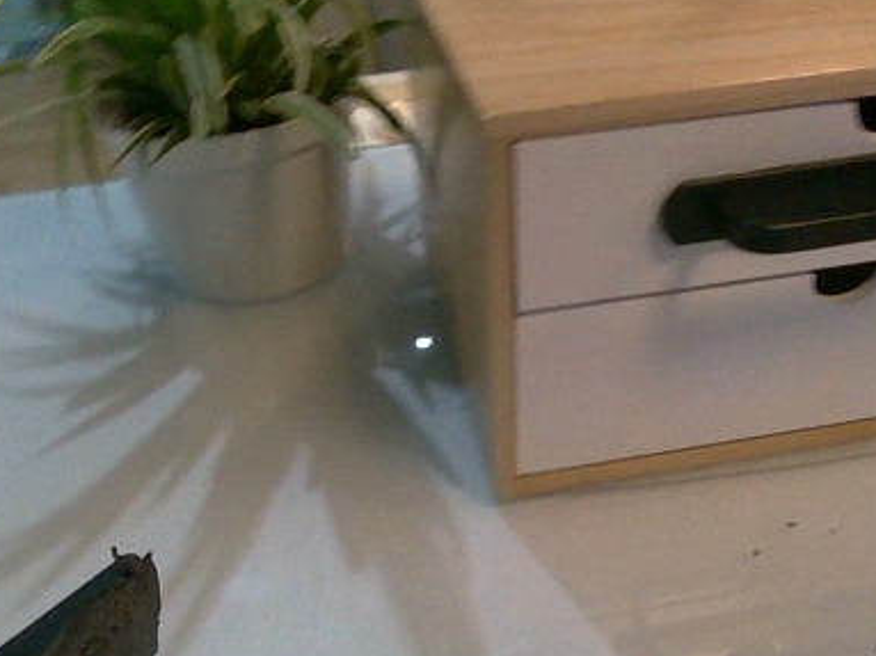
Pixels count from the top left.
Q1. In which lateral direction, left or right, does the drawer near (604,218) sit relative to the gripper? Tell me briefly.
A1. Right, that's it.

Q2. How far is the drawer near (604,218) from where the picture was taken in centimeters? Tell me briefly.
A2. 38.0 cm from the camera.

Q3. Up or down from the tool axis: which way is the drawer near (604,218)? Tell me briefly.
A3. Go down.

